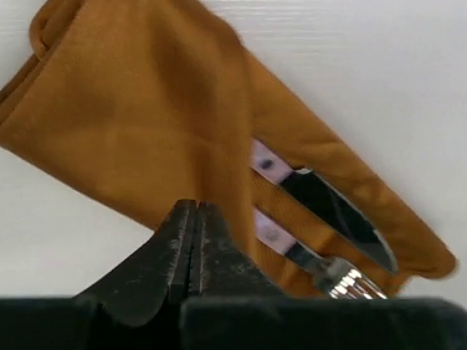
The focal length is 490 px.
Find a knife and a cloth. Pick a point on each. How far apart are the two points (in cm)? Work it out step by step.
Knife: at (306, 186), depth ≈ 23.6 cm
Cloth: at (140, 101), depth ≈ 18.5 cm
Gap in the image plane ≈ 8.1 cm
Depth gap = 23.6 − 18.5 = 5.1 cm
Distance = √(gap in the image plane² + depth gap²) = √(8.1² + 5.1²) = 9.6 cm
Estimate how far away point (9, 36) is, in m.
0.182
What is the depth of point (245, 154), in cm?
21.0
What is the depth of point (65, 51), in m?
0.166
